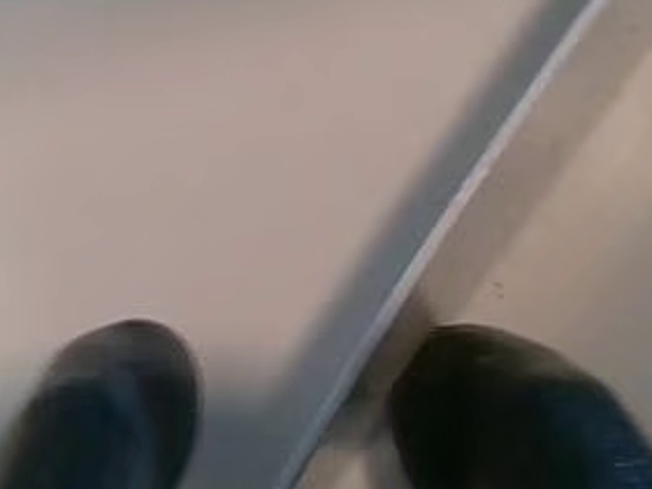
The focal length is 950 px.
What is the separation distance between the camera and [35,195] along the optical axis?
0.145m

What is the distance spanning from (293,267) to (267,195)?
0.011 metres

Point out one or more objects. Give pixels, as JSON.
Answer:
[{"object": "thin white rib", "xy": [578, 103]}]

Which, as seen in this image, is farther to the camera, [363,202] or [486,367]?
[363,202]

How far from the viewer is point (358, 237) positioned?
4.81 inches

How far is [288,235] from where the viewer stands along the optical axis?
0.126 metres

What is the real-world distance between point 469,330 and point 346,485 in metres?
0.024

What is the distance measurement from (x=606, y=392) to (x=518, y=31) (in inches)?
2.40

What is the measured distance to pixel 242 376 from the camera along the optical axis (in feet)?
0.387

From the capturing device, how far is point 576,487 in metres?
0.070

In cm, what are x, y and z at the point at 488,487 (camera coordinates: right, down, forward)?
(1.3, 2.0, 7.9)

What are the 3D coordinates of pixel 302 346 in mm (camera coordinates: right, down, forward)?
(-3, 13, 118)

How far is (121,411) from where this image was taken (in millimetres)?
74

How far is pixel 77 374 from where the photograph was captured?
7.8 cm

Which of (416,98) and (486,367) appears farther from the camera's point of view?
(416,98)

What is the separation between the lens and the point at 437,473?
0.288 ft
